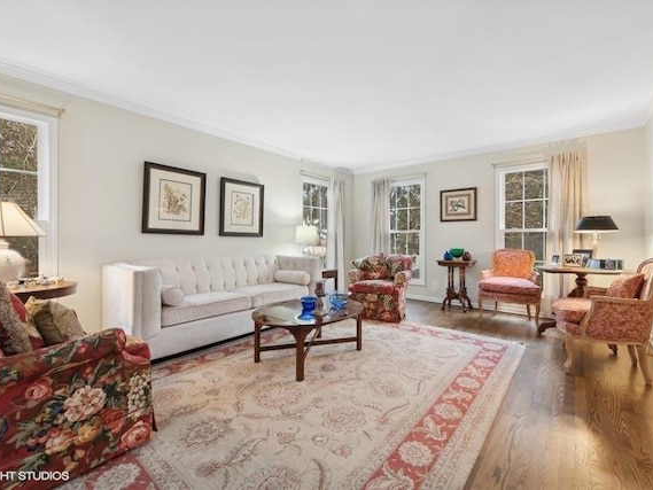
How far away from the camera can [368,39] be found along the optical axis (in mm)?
2334

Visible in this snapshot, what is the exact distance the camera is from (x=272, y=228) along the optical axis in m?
5.10

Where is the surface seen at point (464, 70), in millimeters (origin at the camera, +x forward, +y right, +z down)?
(2714, 1154, -1459)

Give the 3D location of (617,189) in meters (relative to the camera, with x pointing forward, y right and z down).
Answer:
(3.92, 3.58, -0.68)

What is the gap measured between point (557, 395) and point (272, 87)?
3.39 metres

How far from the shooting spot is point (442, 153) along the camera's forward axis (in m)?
5.27

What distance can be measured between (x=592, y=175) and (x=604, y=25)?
2.54 metres

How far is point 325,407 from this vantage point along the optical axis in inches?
82.0

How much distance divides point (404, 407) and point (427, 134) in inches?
138

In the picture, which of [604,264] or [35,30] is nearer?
[35,30]

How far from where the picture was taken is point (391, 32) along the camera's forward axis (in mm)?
2247

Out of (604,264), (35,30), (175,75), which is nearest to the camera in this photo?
(35,30)

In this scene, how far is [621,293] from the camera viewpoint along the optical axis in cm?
255

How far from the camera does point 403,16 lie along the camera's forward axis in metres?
2.08

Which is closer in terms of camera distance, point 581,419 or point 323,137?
point 581,419

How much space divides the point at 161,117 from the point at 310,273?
8.32 feet

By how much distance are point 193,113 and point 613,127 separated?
500 cm

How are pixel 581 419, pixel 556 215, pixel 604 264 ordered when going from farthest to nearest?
pixel 556 215
pixel 604 264
pixel 581 419

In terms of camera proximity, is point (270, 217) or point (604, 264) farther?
point (270, 217)

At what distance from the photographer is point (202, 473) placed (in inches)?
60.3

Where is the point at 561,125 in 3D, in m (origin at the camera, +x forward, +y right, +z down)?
(3.98, 2.91, -1.48)

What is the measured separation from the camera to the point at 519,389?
2337 millimetres

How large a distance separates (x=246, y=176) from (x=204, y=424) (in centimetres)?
345
